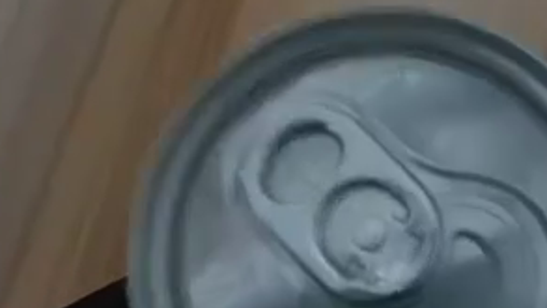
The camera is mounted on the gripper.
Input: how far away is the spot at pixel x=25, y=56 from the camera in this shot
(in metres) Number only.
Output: 0.244
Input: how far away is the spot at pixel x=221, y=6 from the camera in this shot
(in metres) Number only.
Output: 0.229
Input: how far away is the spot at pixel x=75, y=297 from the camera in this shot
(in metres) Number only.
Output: 0.206
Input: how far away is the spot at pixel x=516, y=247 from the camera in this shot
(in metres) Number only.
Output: 0.062
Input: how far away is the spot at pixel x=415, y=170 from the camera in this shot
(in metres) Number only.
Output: 0.067
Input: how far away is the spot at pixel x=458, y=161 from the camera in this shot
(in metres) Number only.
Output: 0.066
